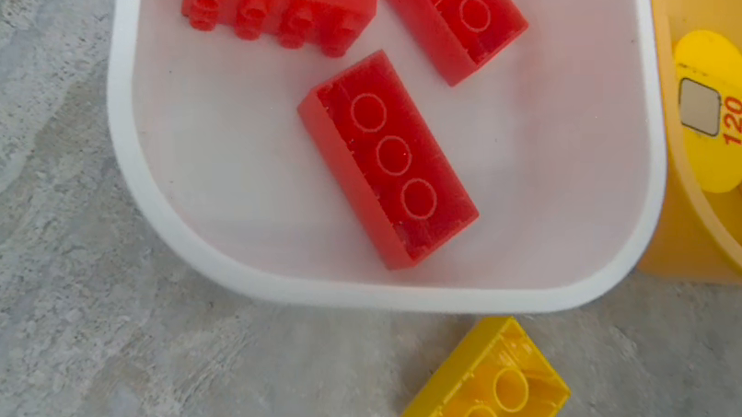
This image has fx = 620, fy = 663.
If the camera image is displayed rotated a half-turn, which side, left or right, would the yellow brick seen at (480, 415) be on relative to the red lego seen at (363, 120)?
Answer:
left
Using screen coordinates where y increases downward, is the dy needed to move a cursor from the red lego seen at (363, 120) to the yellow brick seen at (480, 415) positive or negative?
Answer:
positive
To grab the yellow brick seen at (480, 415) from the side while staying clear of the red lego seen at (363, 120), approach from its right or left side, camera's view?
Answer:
right
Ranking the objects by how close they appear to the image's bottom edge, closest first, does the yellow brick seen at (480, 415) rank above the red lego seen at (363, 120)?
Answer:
yes
